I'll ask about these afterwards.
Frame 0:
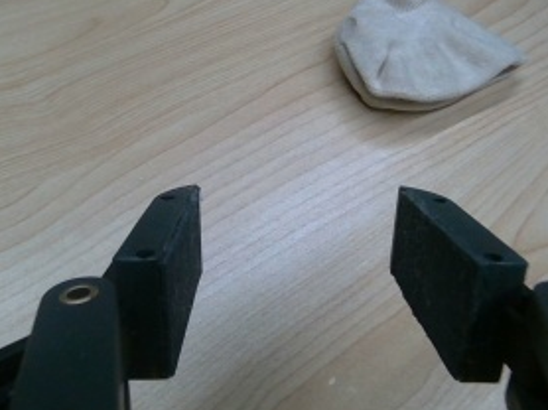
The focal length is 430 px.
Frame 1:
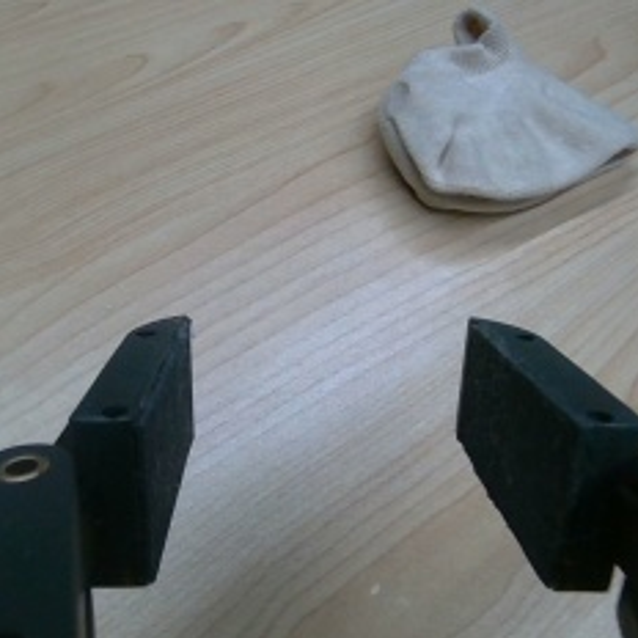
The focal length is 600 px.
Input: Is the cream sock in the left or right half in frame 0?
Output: Right
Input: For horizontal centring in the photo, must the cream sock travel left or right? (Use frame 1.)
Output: Left
